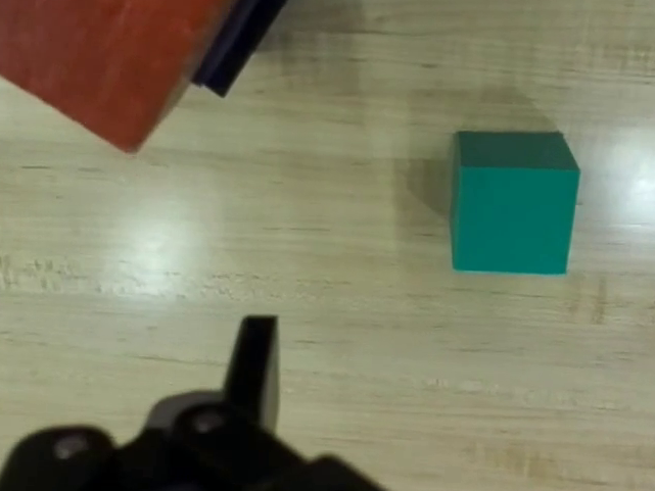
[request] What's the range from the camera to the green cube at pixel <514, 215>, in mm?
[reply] approximately 286 millimeters
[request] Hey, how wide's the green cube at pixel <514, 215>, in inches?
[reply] approximately 1.8 inches
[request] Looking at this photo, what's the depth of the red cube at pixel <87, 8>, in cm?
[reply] approximately 14.0 centimeters
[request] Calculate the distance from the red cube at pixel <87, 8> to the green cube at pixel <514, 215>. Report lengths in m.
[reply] approximately 0.187 meters
